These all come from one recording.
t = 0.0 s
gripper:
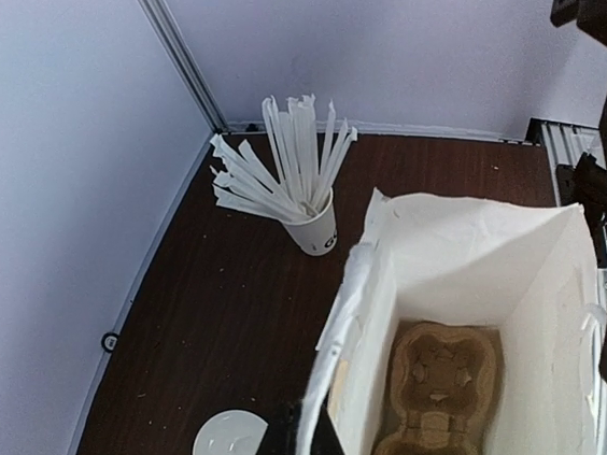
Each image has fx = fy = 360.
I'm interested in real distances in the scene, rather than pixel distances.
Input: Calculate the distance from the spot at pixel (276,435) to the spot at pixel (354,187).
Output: Somewhere around 57.1 cm.
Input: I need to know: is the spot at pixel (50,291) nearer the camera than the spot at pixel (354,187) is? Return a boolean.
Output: true
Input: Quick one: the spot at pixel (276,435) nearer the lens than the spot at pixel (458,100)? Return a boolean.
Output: true
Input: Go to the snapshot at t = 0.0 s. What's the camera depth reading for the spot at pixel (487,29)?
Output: The spot at pixel (487,29) sits about 48.6 cm away.
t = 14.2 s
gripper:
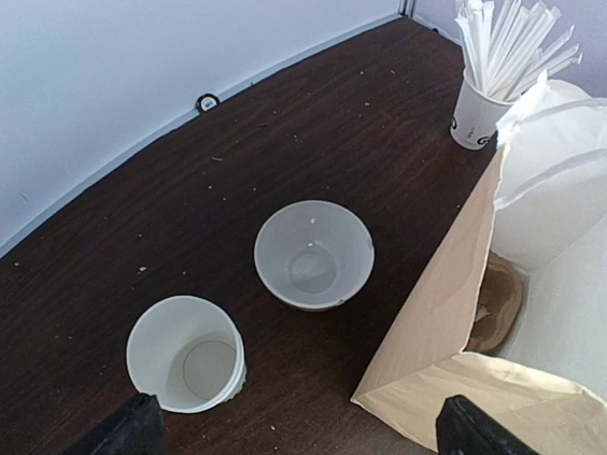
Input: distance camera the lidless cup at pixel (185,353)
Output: Its depth is about 33.1 cm.
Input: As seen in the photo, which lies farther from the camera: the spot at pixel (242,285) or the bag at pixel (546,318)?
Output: The spot at pixel (242,285) is farther.
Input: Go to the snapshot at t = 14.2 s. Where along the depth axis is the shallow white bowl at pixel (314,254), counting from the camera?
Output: Somewhere near 40.3 cm.
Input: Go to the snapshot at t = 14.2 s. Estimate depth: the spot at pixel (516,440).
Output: 6.3 cm.
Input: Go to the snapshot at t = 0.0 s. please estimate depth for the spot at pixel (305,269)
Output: 55.8 cm or so.
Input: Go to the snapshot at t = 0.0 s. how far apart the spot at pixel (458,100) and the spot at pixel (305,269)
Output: They're about 43.2 cm apart.
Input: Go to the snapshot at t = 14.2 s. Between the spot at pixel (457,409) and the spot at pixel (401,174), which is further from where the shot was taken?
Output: The spot at pixel (401,174) is the farther one.
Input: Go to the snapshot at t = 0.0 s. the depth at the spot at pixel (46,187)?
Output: Looks like 46.0 cm.
